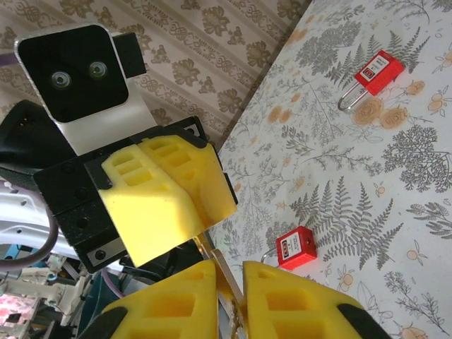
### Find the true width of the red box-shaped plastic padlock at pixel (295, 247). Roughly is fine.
5 cm or so.

